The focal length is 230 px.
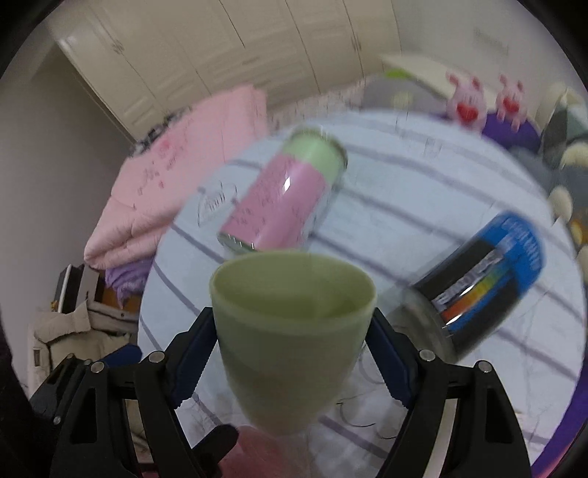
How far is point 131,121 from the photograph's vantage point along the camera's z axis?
4.304 feet

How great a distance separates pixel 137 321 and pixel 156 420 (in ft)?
2.820

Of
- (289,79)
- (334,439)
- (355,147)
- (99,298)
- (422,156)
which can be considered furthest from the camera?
(99,298)

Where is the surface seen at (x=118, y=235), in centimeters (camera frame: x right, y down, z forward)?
(-68.1, -6.7, 70.9)

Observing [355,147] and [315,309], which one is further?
[355,147]

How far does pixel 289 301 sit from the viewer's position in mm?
130

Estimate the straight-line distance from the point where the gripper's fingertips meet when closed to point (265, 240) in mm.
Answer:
62

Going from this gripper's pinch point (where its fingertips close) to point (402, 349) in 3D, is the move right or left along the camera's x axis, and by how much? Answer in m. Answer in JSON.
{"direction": "right", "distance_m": 0.044}

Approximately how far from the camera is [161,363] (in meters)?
0.068

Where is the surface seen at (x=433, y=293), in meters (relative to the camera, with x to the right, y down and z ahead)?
(0.079, 0.023, 0.105)

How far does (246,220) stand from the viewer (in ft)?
0.554

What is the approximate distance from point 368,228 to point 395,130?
0.163 meters

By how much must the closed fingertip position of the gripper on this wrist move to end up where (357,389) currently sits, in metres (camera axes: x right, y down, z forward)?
(0.049, 0.066, 0.013)

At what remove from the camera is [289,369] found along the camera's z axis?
0.266 ft

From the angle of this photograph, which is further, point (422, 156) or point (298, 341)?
point (422, 156)

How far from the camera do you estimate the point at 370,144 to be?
0.250 meters

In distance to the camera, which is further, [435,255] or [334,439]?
[435,255]

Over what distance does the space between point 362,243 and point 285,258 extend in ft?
0.325

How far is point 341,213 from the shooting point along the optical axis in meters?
0.218

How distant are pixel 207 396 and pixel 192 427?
0.044m

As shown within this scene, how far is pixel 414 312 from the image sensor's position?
0.362 ft

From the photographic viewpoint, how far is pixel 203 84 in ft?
4.130

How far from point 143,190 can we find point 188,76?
1146 millimetres

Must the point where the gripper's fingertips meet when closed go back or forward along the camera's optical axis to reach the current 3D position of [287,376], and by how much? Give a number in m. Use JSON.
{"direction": "back", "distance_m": 0.046}

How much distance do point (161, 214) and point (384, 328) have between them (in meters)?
0.748

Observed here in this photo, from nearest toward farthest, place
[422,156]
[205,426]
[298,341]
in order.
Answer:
1. [298,341]
2. [205,426]
3. [422,156]

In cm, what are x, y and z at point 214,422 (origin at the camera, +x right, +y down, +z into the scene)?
(-6.9, 15.7, 15.7)
